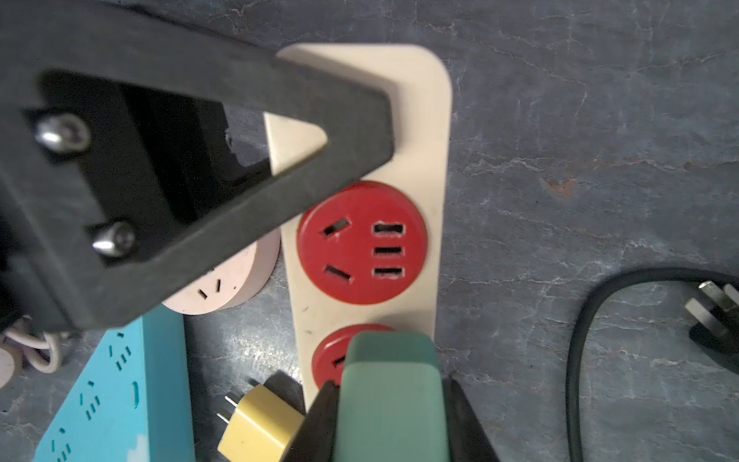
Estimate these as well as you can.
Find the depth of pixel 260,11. About 25.8 centimeters.
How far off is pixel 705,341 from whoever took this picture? About 16.2 centimeters.
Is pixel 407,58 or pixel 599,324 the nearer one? Should be pixel 407,58.
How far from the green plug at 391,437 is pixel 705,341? Straight line: 19.8 centimeters.
